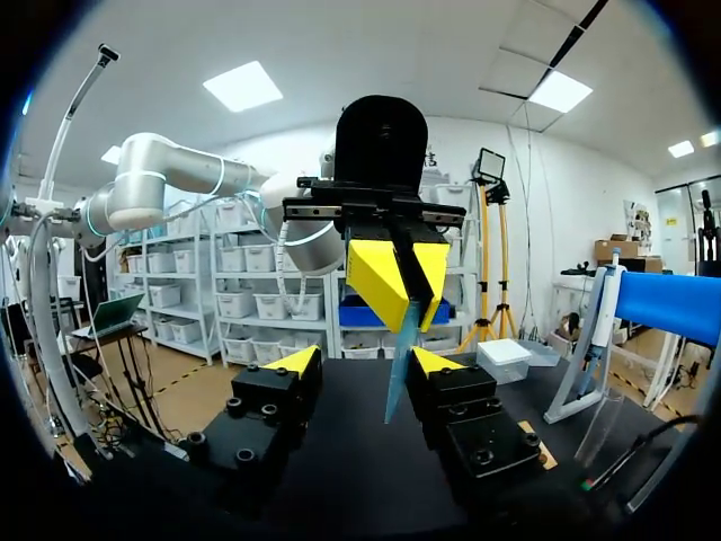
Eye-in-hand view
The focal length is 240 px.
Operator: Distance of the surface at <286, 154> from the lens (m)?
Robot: I'd say 2.4 m.
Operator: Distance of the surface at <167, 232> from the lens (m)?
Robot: I'd say 2.2 m.
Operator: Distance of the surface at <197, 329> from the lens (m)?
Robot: I'd say 2.3 m.
